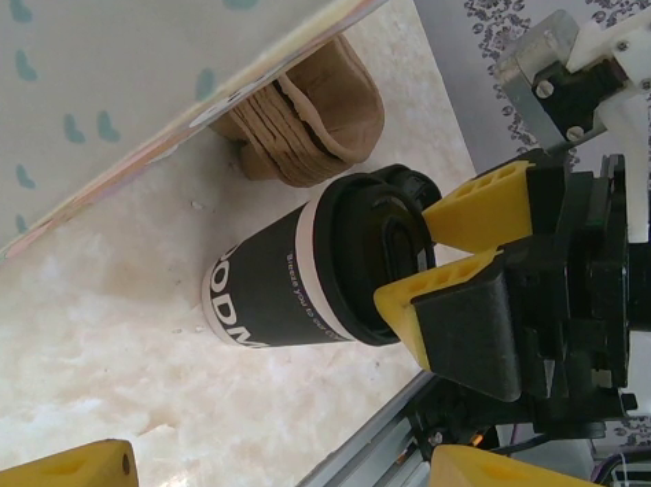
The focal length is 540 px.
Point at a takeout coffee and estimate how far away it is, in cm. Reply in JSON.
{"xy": [286, 284], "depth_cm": 27.4}
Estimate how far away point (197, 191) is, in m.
0.35
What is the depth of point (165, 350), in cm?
30.8
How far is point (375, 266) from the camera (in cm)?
25.4
